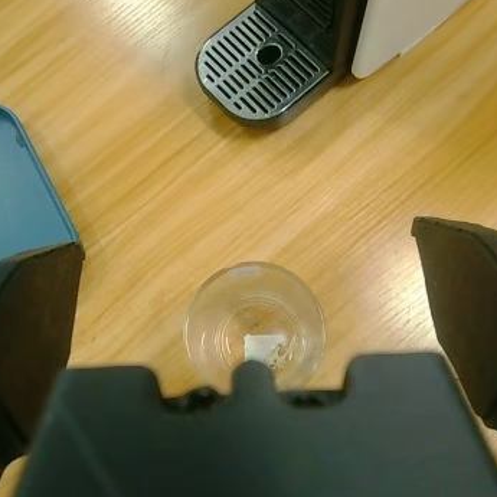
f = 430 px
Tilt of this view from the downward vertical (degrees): 16 deg
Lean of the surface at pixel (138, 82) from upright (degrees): 90 deg
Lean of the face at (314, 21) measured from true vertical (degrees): 1 deg
